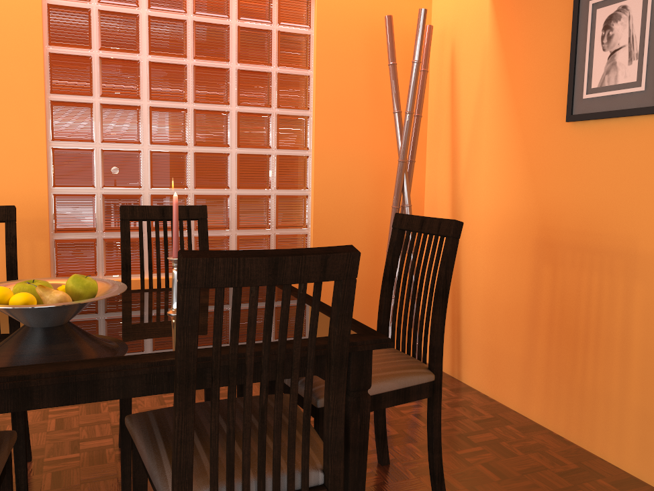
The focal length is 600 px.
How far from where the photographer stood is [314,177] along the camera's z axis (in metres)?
2.68

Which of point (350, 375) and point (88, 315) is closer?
point (350, 375)

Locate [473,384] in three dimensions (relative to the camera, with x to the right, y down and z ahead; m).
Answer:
(0.64, 0.61, 2.60)

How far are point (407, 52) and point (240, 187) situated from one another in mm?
1017

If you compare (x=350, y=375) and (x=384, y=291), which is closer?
(x=350, y=375)

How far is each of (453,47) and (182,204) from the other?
138 cm

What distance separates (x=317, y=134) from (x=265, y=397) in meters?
1.86

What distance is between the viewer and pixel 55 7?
87.0 inches

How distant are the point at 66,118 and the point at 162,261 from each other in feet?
2.19

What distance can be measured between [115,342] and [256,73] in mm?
1652

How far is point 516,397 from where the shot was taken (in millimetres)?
2342

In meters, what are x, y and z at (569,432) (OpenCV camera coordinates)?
(0.85, 0.66, 2.10)

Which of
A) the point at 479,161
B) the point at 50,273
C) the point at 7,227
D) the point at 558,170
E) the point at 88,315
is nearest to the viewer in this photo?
the point at 88,315

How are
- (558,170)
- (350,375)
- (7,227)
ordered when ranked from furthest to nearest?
1. (558,170)
2. (7,227)
3. (350,375)

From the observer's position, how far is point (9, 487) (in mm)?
1160

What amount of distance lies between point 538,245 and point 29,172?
6.29 ft

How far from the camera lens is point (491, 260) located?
2.46 meters

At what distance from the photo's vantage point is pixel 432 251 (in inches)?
64.9

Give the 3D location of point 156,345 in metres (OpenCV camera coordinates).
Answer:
(-0.33, 0.19, 1.16)

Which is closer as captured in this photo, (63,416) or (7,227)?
(7,227)

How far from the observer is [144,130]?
7.85 ft

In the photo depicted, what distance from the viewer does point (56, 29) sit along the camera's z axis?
2.22 m

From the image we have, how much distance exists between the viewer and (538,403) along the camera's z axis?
2233 millimetres
